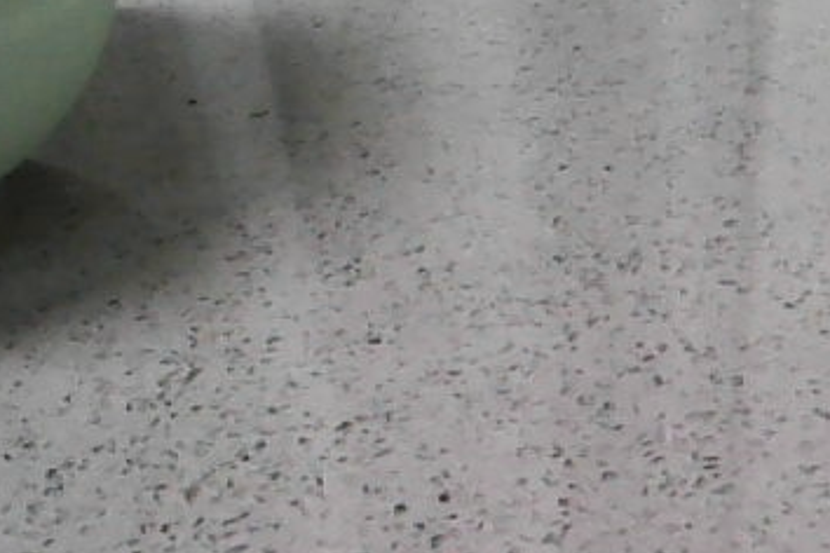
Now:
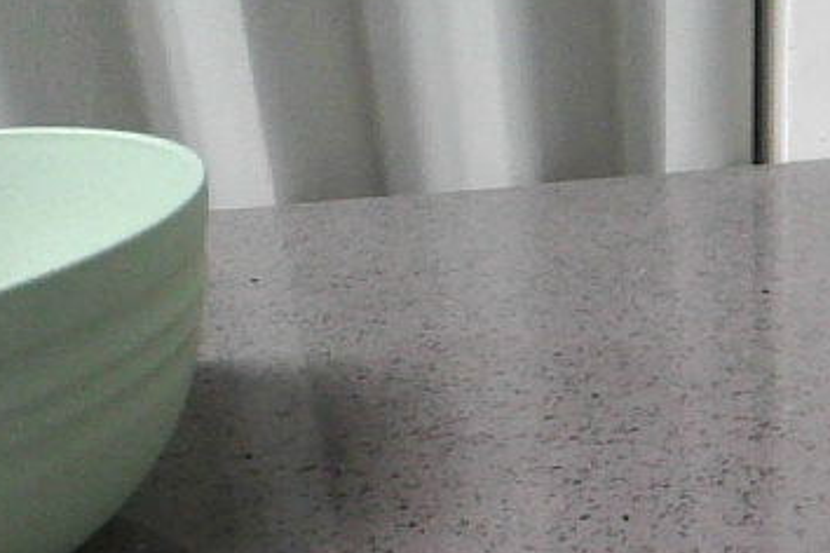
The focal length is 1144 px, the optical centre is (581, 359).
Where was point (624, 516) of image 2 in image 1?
[605, 169]
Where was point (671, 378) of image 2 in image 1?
[661, 31]
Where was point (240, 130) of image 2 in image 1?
out of view
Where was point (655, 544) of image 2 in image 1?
[639, 194]
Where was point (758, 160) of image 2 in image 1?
out of view
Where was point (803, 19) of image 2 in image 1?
out of view
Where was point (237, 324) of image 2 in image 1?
out of view
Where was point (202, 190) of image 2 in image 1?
out of view
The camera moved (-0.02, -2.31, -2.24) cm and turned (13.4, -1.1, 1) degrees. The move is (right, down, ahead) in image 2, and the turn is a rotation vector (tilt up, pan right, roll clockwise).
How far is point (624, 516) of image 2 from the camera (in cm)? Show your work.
Match in image 1: (605, 169)
Lens distortion: small
Corrected for the turn = (605, 169) rotated by (-13.4, 1.1, -1) degrees = (626, 438)
Shift in y = 438 - 516 = -78 px
Pixels from centre = 438 - 359 = 79 px
Depth = (focal length × move down - pixels from centre × move ahead) / shift = (1144 × (-2.31) - 79 × (-2.24)) / (-78) = (-2642.64 - (-176.96)) / (-78) = -2465.68 / (-78) = 31.6 cm
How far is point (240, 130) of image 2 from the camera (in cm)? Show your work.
Match in image 1: out of view, so can't triangulate
Depth by eye ≈ 62.9 cm
